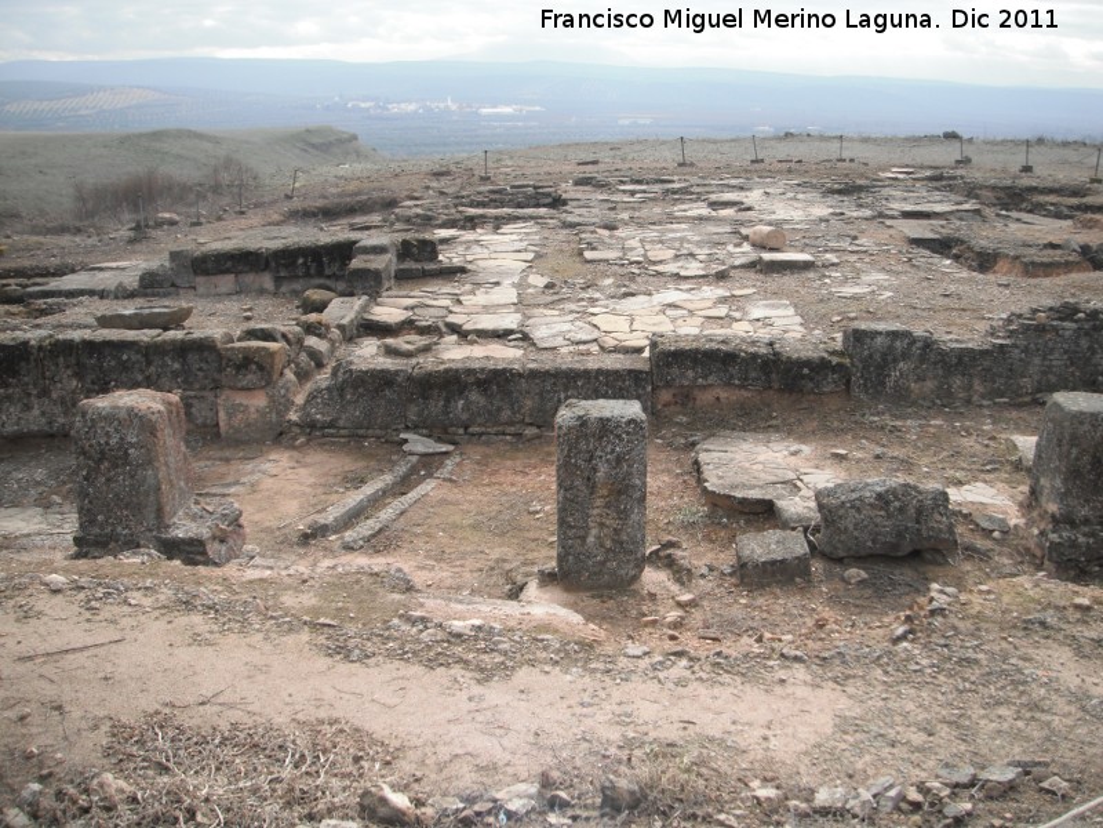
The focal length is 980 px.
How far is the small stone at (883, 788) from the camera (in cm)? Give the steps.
Edges: (868, 793), (895, 778)
Real span ~ 10.2 cm
Span in pixels = sqrt((895 - 868)**2 + (793 - 778)**2) = 31 px
Distance from the camera = focal length * real span / span in pixels = 980 * 10.2 / 31 = 322.5 cm
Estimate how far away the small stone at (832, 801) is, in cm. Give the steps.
Edges: (813, 799), (848, 799)
Real span ~ 11.7 cm
Span in pixels = 848 - 813 = 35 px
Distance from the camera = focal length * real span / span in pixels = 980 * 11.7 / 35 = 327.6 cm
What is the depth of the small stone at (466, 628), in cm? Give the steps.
Edges: (443, 627), (484, 626)
Real span ~ 18.2 cm
Span in pixels = sqrt((484 - 443)**2 + (627 - 626)**2) = 41 px
Distance from the camera = focal length * real span / span in pixels = 980 * 18.2 / 41 = 435.0 cm
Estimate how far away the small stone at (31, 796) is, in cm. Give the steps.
Edges: (32, 780), (32, 817)
Real span ~ 11.5 cm
Span in pixels = 817 - 780 = 37 px
Distance from the camera = focal length * real span / span in pixels = 980 * 11.5 / 37 = 304.6 cm
